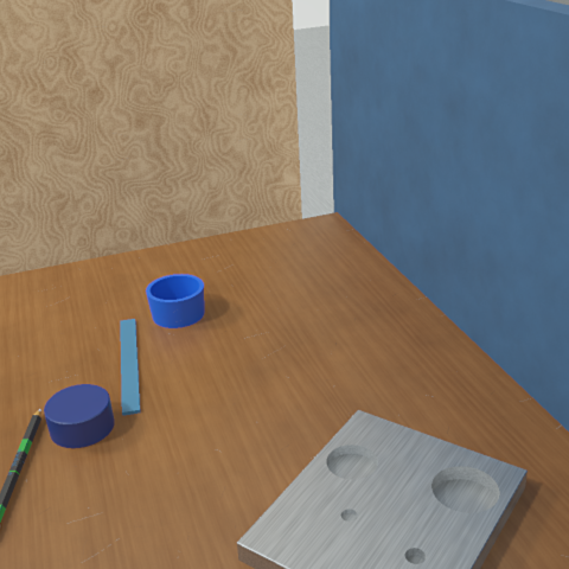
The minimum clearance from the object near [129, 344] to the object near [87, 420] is 7 mm.
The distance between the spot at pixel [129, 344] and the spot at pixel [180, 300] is 60 mm.
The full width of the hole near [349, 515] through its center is 11 mm.
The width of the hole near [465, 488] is 42 mm.
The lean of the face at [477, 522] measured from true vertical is 90 deg.
